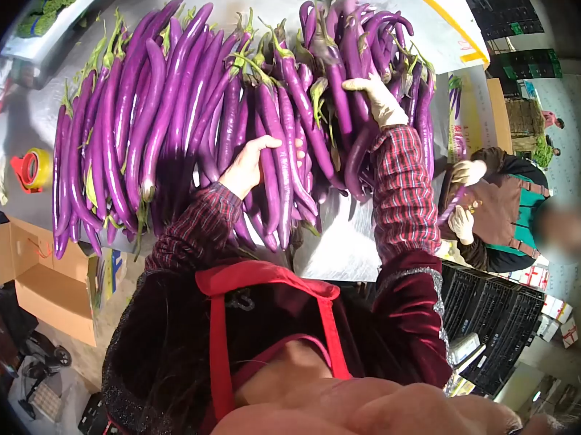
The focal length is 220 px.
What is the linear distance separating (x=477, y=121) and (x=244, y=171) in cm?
121.2

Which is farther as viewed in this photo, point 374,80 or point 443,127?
point 443,127

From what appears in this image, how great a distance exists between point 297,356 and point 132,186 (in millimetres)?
376

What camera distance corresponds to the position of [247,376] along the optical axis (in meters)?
0.160

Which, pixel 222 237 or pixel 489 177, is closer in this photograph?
pixel 222 237

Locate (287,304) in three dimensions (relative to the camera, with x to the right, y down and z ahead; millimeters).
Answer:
(-5, 109, 264)

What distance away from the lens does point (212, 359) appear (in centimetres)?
16.3

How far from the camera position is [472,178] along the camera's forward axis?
0.549m

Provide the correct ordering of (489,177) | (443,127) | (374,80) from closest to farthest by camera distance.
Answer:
(374,80) < (489,177) < (443,127)

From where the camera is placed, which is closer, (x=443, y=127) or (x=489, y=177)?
(x=489, y=177)

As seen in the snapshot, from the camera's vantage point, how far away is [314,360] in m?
0.185

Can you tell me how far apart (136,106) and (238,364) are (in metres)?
0.468

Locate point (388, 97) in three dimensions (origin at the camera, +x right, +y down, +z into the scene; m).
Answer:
(0.180, -0.226, 0.343)

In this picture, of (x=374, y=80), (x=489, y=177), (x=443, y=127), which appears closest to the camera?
(x=374, y=80)

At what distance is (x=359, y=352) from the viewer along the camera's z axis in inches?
8.03

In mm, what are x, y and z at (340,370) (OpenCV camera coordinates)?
(46, 148, 174)

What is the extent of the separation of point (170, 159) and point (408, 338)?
470 millimetres

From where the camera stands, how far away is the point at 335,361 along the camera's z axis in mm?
184

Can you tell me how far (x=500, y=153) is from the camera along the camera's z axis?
581 mm

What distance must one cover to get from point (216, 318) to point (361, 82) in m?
0.435

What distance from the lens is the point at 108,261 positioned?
0.774m

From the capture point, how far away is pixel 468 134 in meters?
0.861

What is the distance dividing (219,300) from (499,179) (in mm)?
965
